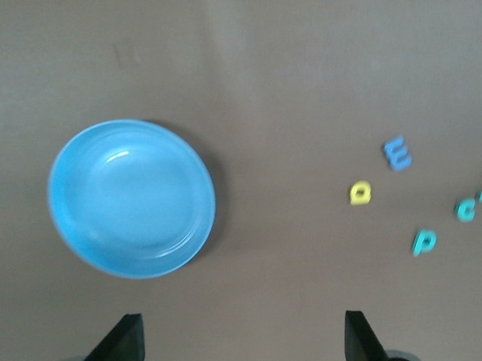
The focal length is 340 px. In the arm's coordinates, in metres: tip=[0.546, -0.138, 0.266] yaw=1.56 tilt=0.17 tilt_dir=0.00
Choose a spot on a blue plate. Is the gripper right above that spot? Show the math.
Blue plate: at (133, 198)
Going straight down, the gripper lands at: (258, 183)
Offset right in the image ≈ -0.158 m
Offset up in the image ≈ -0.016 m
Image right, in the arm's axes = (cos(yaw), sin(yaw)) = (cos(1.56), sin(1.56)) = (0.011, 1.000)
Image up, in the arm's axes = (-sin(yaw), cos(yaw)) = (-1.000, 0.011)
Move = offset right · image right + offset up · image up = -0.158 · (0.011, 1.000) + (-0.016) · (-1.000, 0.011) = (0.014, -0.158) m
Goal = tip + move = (0.546, -0.138) + (0.014, -0.158) = (0.560, -0.296) m
Distance to move = √(0.014² + (-0.158)²) = 0.159 m
Lined up (within 0.02 m)? 0.159 ≥ 0.02, so no
